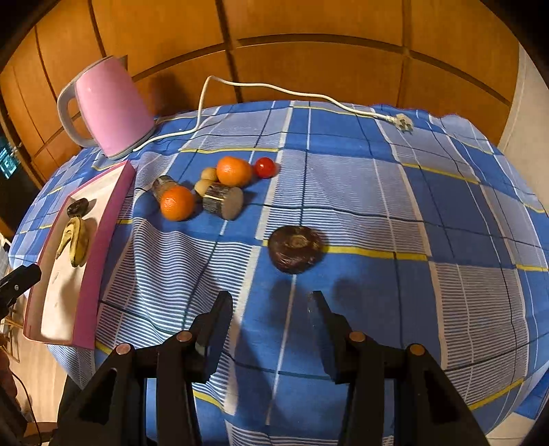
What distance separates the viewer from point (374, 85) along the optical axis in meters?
0.332

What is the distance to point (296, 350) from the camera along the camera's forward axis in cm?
13.6

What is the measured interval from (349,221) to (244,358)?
15.6cm

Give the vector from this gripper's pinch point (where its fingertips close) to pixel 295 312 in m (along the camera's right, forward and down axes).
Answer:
(0.018, 0.024, 0.019)

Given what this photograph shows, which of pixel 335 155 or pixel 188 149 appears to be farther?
pixel 188 149

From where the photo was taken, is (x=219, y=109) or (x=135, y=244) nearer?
(x=135, y=244)

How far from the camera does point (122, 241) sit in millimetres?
213

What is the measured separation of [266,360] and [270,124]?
13.68 inches

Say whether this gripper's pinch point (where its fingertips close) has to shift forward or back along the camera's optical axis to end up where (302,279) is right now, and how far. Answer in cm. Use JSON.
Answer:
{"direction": "forward", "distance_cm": 4.0}

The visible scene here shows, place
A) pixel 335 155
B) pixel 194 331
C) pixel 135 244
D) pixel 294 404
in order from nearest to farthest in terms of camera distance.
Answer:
pixel 194 331, pixel 294 404, pixel 135 244, pixel 335 155

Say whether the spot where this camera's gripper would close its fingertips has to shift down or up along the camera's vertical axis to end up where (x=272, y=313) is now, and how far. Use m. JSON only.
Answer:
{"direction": "down", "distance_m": 0.020}

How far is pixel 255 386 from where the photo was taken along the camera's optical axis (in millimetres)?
122

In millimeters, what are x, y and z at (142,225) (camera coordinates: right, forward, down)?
(-137, 195, -15)

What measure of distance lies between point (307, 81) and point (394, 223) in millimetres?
378

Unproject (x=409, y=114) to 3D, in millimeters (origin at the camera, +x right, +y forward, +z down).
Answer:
(317, 339, -286)

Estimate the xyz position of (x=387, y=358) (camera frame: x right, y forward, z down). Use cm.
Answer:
(4.6, 6.3, 4.6)

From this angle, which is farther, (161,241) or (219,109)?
(219,109)

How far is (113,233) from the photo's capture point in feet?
0.721

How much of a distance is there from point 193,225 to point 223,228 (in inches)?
1.40

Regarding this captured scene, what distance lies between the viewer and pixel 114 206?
0.756ft

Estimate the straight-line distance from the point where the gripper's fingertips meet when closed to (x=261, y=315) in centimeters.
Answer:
3.4

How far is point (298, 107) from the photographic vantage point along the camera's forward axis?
352 mm

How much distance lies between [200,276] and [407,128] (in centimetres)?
41.6

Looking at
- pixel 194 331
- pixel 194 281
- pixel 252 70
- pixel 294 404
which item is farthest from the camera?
pixel 252 70

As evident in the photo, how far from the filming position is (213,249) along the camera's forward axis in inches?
7.74

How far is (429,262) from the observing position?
161 mm

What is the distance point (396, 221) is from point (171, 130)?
44.5 cm
